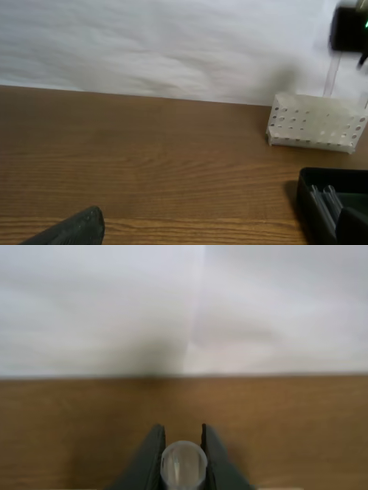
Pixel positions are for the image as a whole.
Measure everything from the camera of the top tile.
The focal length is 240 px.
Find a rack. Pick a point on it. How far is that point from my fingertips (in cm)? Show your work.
Where the fingertips would meet: at (219, 221), depth ≈ 9.7 cm
Rack: at (320, 127), depth ≈ 48.3 cm
Forward = object depth - fingertip depth = 48.3 - 9.7 = 38.6 cm
Right of the fingertips ≈ 20.5 cm
Down from the fingertips ≈ -4.9 cm
Total distance = sqrt(forward^2 + right^2 + down^2) = sqrt(38.6^2 + 20.5^2 + (-4.9)^2) = 44.0 cm
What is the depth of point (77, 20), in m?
0.53
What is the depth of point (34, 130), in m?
0.43
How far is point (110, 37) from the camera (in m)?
0.55
